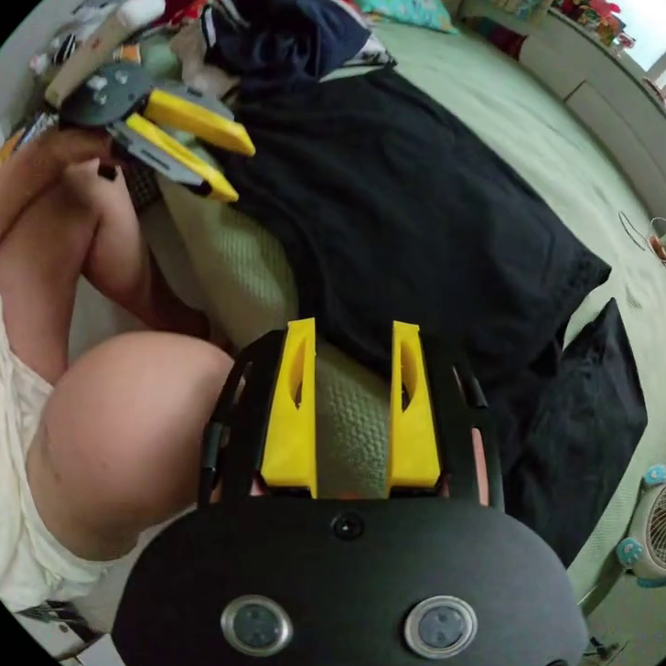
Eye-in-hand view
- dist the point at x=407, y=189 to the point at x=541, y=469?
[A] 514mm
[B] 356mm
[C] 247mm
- B
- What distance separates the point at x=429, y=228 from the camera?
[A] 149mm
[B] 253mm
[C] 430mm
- B
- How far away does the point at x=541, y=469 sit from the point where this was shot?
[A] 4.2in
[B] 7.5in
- B
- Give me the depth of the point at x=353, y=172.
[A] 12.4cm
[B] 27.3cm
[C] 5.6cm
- B
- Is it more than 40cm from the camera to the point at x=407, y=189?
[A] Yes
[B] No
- B
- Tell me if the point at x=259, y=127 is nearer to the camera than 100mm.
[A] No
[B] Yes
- A
